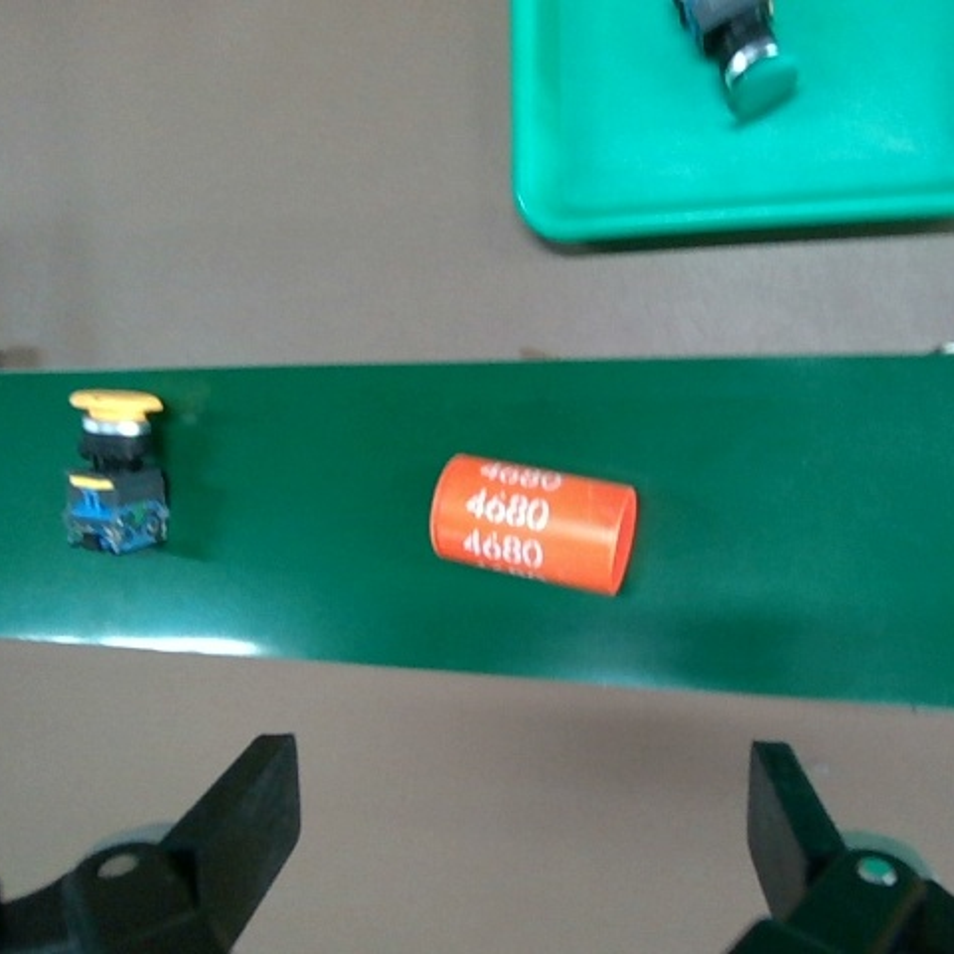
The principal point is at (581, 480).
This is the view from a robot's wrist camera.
Operator: In the camera's frame, with x right, y down, z forward, what is the (x, y, z) position of the orange cylinder in cm?
Robot: (-3.1, 1.5, 32.0)
